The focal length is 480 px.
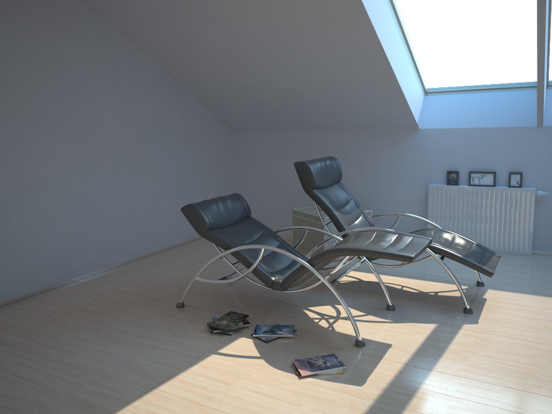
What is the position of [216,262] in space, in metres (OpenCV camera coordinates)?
(-0.71, 0.67, 5.72)

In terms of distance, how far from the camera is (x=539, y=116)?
5273 mm

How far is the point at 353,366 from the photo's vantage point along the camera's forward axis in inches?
126

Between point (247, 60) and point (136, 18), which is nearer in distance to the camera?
point (136, 18)

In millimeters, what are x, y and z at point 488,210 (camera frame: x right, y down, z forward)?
(2559, 42, 5767)

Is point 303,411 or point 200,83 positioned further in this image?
point 200,83

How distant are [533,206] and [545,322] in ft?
6.94

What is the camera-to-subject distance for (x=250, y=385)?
9.83 ft

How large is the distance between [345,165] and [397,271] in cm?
205

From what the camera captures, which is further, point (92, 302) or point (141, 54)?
point (141, 54)

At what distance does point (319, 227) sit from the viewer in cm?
578

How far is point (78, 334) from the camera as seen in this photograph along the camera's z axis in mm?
3824

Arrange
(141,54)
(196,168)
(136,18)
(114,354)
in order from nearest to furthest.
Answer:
(114,354), (136,18), (141,54), (196,168)

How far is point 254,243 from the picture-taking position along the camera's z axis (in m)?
4.29

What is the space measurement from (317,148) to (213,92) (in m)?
1.66

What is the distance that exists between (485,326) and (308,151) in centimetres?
385

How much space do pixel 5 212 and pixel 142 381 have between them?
2422 millimetres

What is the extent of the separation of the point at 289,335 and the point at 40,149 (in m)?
3.08

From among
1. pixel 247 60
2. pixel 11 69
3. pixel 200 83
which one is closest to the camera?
pixel 11 69

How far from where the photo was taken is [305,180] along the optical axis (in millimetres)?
4617

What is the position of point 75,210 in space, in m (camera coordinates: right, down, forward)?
(-2.15, 0.04, 5.13)

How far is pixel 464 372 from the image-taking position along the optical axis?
3.08m

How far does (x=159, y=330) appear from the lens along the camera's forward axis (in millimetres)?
3850
